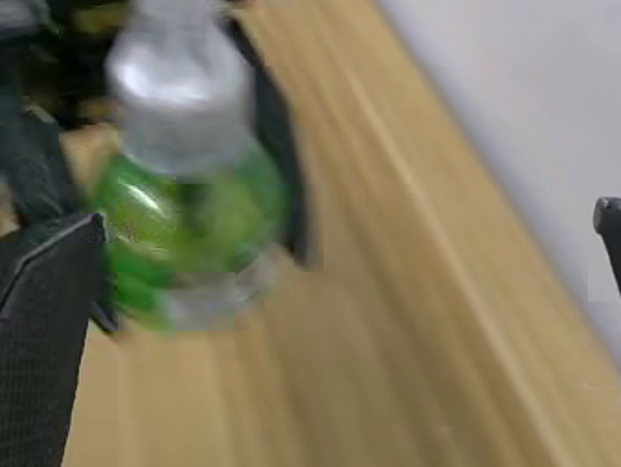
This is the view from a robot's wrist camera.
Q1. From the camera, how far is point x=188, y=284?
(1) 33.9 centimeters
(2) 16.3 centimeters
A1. (2)

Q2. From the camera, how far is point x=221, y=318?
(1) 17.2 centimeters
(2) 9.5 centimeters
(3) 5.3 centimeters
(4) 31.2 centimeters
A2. (1)

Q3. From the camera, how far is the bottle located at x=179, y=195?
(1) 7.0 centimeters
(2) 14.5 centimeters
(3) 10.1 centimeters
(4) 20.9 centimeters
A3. (2)

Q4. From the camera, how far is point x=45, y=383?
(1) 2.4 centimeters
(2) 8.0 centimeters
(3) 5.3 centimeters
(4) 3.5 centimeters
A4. (2)

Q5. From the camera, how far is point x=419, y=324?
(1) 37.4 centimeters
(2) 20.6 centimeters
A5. (1)

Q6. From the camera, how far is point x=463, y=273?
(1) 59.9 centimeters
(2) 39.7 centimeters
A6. (2)

